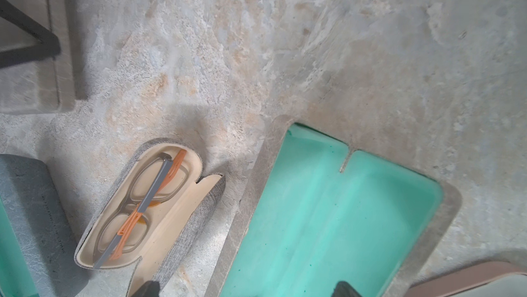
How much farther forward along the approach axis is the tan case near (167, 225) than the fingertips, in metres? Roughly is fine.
0.11 m
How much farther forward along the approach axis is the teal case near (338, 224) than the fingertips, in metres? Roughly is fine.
0.07 m
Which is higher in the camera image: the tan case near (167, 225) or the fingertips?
the tan case near (167, 225)
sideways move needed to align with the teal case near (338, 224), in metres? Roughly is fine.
0.07 m to the right
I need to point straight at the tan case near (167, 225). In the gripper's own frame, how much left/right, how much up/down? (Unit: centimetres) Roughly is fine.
8 cm to the left, 7 cm down
